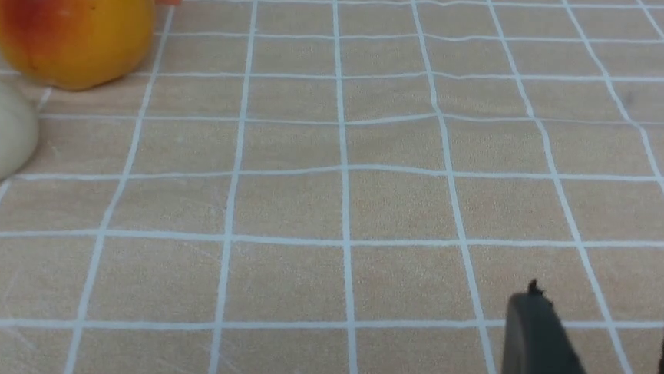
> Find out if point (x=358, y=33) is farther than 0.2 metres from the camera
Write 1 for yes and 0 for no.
1
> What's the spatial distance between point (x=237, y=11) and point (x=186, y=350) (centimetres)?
Somewhere around 22.9 centimetres.
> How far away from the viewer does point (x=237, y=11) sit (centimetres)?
It's about 40.5 centimetres away.
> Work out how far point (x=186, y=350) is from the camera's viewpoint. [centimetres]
I'd estimate 24.0 centimetres.
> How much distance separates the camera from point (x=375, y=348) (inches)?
It's about 9.5 inches away.
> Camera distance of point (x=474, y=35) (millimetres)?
Approximately 391 millimetres.
